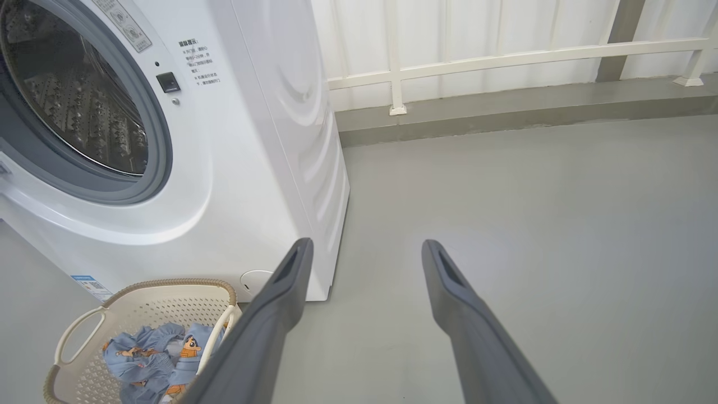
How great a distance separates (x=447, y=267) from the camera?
89mm

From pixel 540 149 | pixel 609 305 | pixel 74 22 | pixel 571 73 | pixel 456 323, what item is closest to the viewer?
pixel 456 323

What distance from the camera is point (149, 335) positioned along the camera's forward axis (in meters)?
0.47

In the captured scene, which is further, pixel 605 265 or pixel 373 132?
pixel 373 132

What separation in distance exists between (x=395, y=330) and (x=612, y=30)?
1.14 meters

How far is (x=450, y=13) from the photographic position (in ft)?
2.97

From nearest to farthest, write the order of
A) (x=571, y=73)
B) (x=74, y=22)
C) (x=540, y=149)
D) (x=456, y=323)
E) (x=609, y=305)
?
(x=456, y=323) < (x=74, y=22) < (x=609, y=305) < (x=540, y=149) < (x=571, y=73)

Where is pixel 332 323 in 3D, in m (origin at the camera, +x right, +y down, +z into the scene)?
(-0.048, 0.226, 0.515)

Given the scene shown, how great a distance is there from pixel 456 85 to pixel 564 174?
22.50 inches

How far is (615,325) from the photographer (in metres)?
0.42

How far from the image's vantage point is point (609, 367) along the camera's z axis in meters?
0.38

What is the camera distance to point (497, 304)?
484 millimetres

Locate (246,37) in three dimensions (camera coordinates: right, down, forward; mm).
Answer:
(-128, -188, 311)

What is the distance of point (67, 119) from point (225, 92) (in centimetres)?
40.3

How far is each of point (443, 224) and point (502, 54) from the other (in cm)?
70.0

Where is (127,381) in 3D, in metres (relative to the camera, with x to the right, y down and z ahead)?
(-0.349, 0.270, 0.399)

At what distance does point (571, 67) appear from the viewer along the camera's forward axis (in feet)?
3.28

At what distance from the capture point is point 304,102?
0.48 m

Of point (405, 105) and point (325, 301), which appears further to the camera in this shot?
point (405, 105)

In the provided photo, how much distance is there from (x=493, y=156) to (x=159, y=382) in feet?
3.14

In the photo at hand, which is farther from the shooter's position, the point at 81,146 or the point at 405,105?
the point at 405,105

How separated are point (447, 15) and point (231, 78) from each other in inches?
34.28

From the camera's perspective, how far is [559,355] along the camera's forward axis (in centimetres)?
40.2
